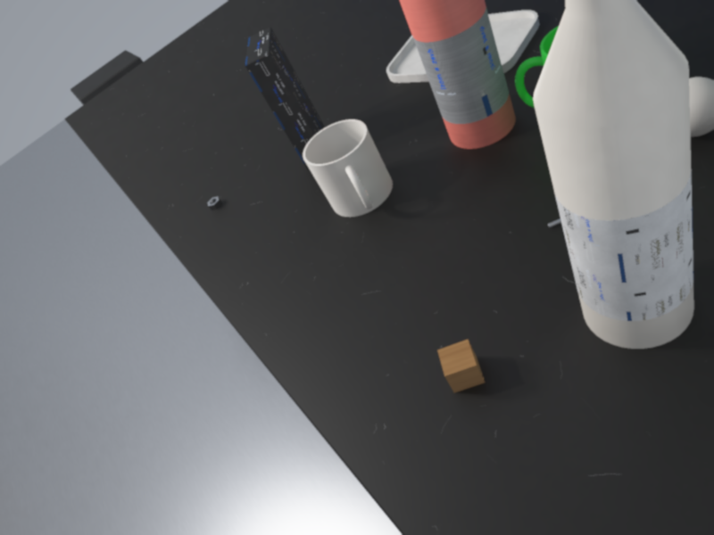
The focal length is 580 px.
If you stretched a string from the mug at [348, 168] straight to the cube at [460, 366], how long would it be?
(a) 295 millimeters (b) 141 millimeters (c) 67 millimeters
(a)
What's the range from the camera to the cube at [460, 366]?
(a) 508 millimeters (b) 256 millimeters
(a)
How much further from the camera does the mug at [348, 168] appear to be than the spot at [651, 107]?
(a) 1319 millimeters (b) 565 millimeters (c) 863 millimeters (d) 370 millimeters
(d)
